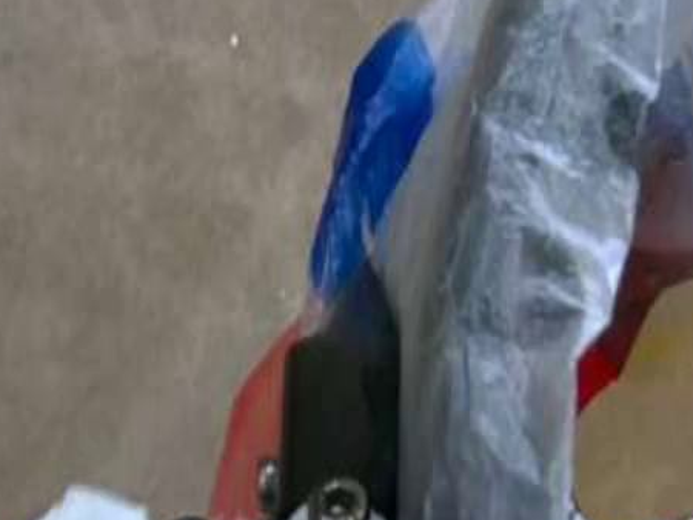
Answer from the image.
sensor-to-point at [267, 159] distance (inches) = 27.7
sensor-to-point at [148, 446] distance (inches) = 20.6
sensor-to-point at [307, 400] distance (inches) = 4.5
